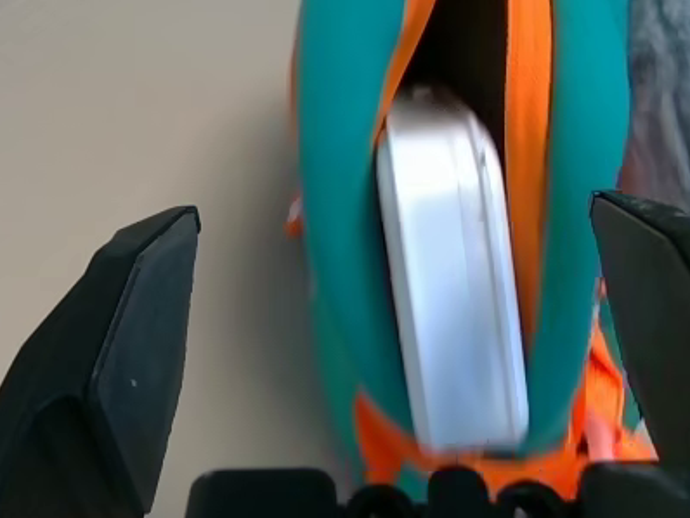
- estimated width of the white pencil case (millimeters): 29
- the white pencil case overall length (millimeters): 96
